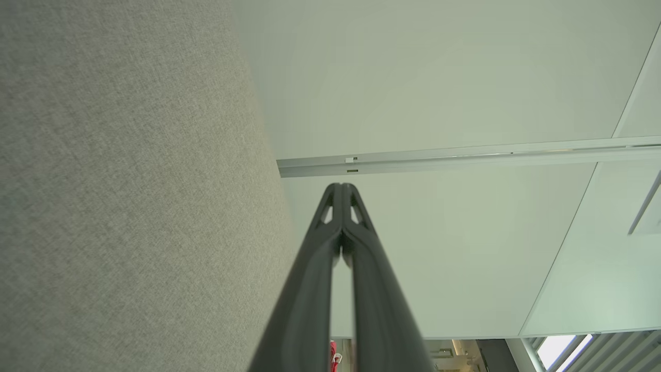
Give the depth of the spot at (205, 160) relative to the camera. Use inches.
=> About 9.1 inches.
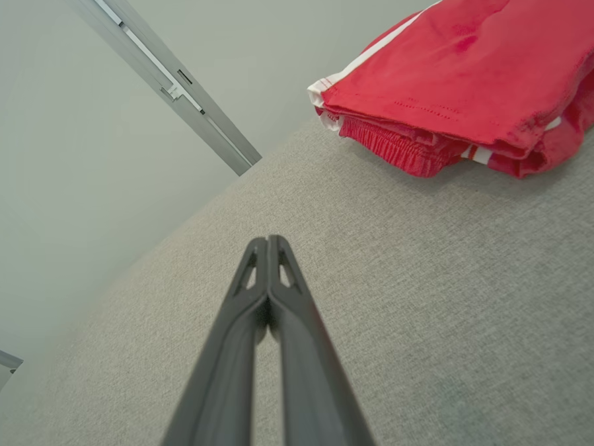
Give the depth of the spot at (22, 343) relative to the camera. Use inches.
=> About 36.2 inches.
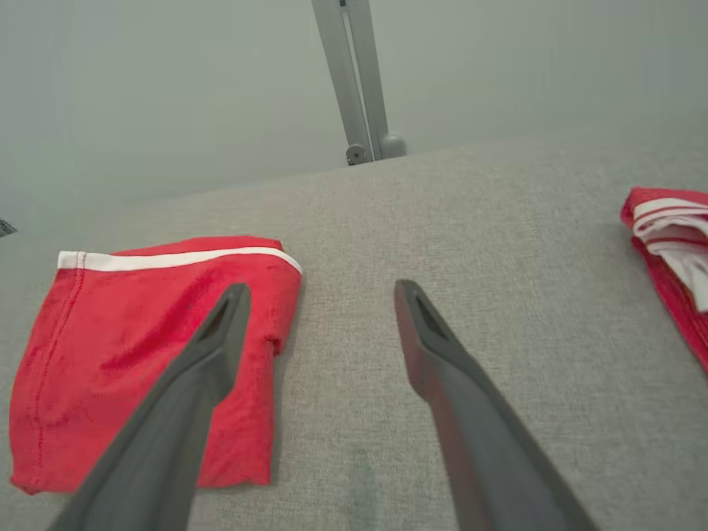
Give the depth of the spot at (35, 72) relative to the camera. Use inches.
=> About 22.4 inches.
